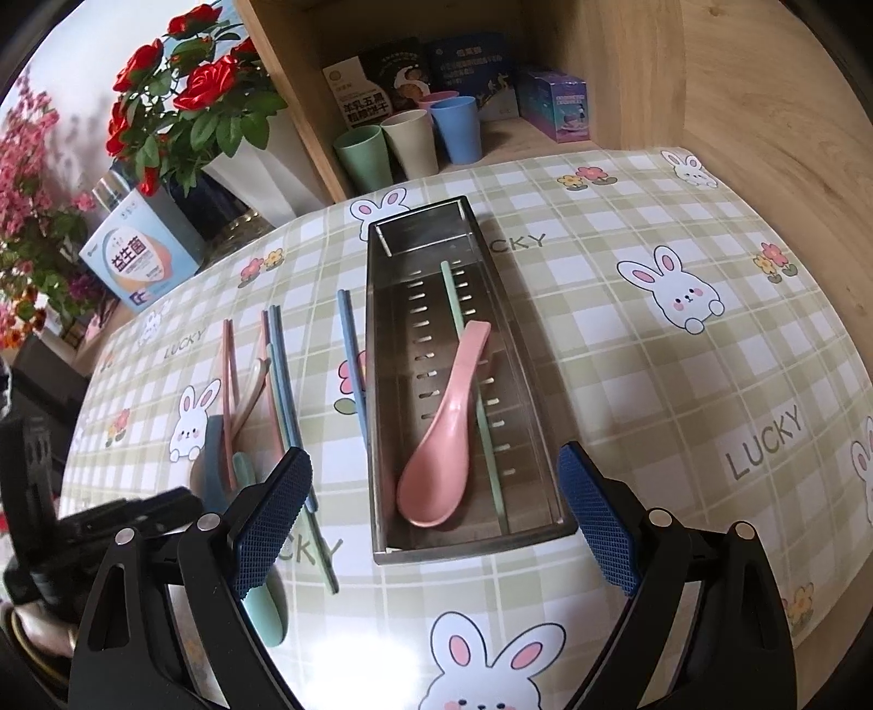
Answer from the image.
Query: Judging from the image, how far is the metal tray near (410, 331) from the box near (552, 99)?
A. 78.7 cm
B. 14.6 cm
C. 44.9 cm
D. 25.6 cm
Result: C
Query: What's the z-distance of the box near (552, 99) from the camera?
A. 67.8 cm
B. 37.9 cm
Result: B
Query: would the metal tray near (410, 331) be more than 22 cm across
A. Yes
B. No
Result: B
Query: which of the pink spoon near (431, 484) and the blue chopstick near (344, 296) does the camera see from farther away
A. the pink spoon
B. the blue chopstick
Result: B
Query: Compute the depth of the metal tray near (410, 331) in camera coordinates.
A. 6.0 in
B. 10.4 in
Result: B
